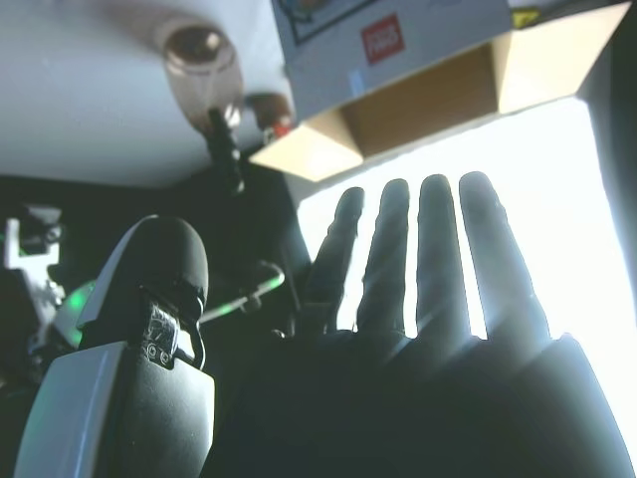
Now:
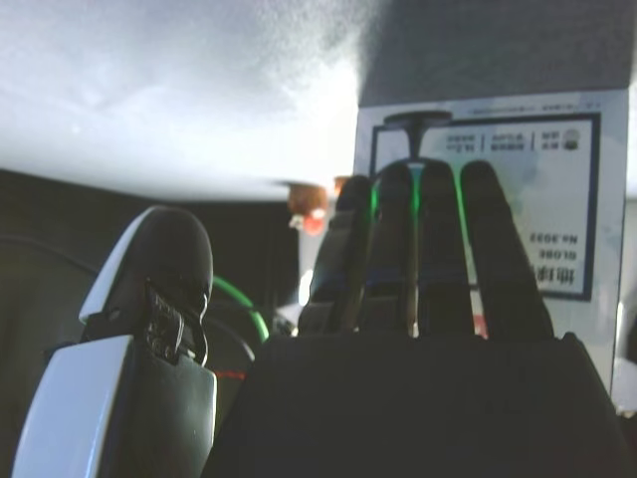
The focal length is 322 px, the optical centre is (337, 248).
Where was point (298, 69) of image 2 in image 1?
out of view
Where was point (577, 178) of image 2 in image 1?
out of view
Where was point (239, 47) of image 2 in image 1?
out of view
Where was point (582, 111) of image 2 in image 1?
out of view
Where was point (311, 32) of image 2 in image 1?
out of view
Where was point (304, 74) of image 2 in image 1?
out of view
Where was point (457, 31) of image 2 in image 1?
out of view
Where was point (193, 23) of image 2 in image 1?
out of view
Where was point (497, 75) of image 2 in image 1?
out of view
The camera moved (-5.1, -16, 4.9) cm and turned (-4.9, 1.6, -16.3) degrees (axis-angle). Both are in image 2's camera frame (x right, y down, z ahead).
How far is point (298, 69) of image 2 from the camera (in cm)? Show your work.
Match in image 1: out of view, so can't triangulate
Depth by eye ≈ 17.0 cm
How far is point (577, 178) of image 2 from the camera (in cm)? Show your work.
Match in image 1: out of view, so can't triangulate
Depth by eye ≈ 16.2 cm
